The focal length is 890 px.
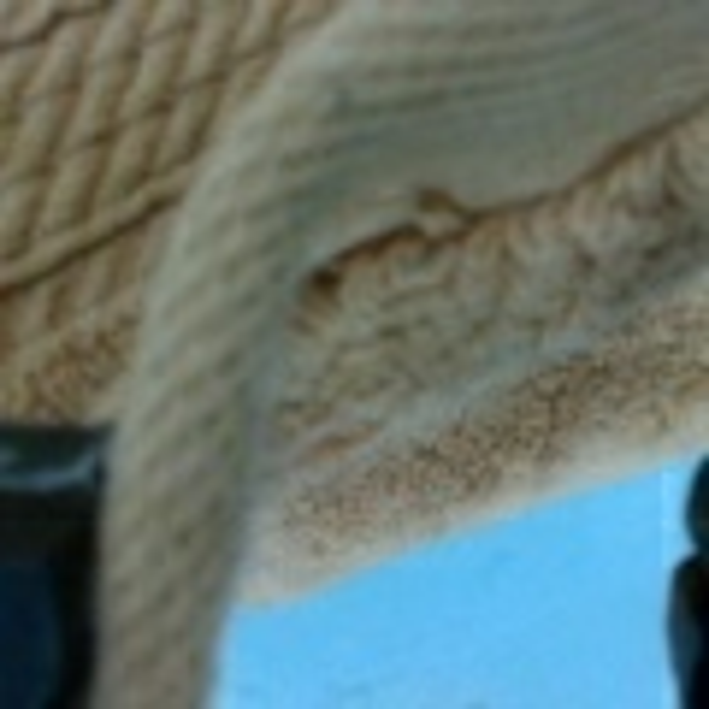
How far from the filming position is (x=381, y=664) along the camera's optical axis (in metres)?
0.186

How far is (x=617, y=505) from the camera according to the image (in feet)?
0.548

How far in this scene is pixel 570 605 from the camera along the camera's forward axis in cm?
18.1

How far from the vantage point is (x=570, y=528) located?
17.0cm

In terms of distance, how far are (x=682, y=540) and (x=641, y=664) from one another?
0.114ft

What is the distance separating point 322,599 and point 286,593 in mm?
34

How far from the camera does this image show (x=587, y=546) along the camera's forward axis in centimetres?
17.3

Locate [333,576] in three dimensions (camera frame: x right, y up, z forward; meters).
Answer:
(-0.008, -0.030, 0.140)

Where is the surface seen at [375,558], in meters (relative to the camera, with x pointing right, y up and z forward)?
(-0.001, -0.027, 0.138)

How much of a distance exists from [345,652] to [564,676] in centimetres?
4.8

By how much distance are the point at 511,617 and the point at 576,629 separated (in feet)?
0.047

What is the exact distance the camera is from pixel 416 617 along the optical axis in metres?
0.180

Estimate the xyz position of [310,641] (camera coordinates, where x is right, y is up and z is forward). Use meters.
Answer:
(-0.015, -0.052, 0.181)

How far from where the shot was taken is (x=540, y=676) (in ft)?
0.629

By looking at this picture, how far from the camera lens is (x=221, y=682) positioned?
18.6cm

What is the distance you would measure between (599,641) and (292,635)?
63 mm

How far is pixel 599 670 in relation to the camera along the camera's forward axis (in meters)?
0.191
